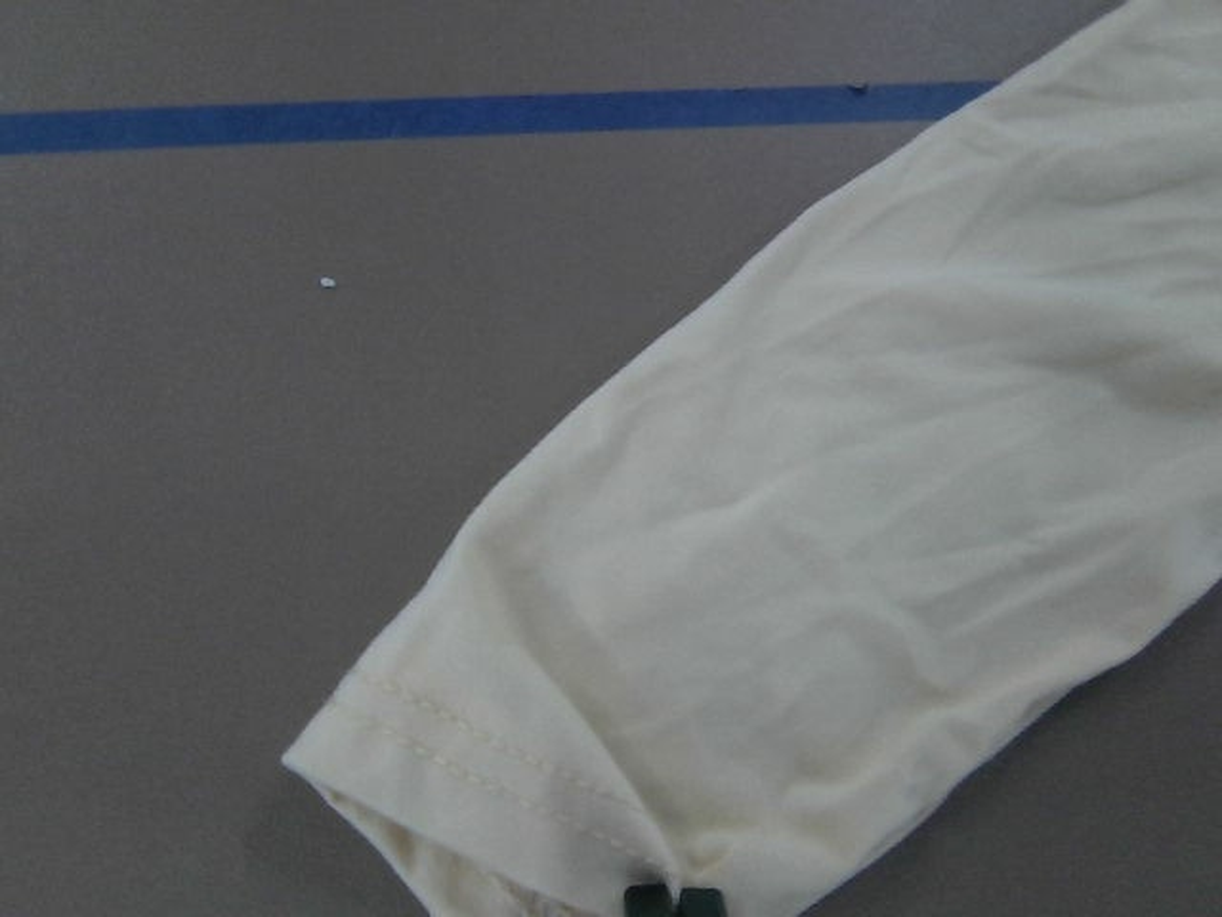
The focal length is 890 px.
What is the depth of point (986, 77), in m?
0.214
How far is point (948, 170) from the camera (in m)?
0.205
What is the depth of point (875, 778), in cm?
17.3
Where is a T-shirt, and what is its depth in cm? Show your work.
Location: (902, 491)
Endpoints: (692, 311), (1035, 716)
Size in pixels = √((1035 - 692)² + (716 - 311)²) = 531 px
True size ≈ 10.9 cm
Depth = focal length × true size / size in pixels = 890 × 10.9 / 531 = 18.3 cm
